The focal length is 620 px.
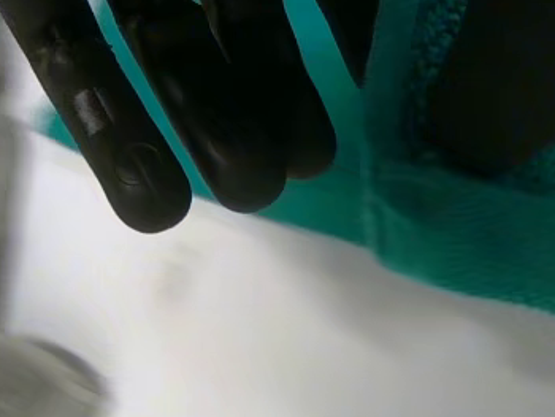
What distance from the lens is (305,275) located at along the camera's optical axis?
0.233 meters

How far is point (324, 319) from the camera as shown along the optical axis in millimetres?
226

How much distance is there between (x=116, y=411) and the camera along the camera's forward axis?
0.897 ft

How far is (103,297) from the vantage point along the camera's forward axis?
295mm

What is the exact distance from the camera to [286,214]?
0.238m

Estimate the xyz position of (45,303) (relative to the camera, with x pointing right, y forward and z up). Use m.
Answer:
(-0.119, 0.326, -0.049)

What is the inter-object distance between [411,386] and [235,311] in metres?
0.076

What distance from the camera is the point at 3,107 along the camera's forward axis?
0.381 meters

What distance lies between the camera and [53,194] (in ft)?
1.119

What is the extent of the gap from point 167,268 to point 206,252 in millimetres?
23

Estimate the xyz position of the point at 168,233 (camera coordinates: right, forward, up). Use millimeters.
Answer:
(-47, 275, -11)

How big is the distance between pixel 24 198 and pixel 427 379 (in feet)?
0.840

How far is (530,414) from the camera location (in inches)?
7.16

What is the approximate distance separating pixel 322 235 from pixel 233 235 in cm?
3.9

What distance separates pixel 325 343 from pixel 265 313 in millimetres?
28

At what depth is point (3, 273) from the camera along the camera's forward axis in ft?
1.176

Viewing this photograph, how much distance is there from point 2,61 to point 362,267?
280mm

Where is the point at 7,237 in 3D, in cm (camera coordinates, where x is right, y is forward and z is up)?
(-15.1, 35.7, -1.6)
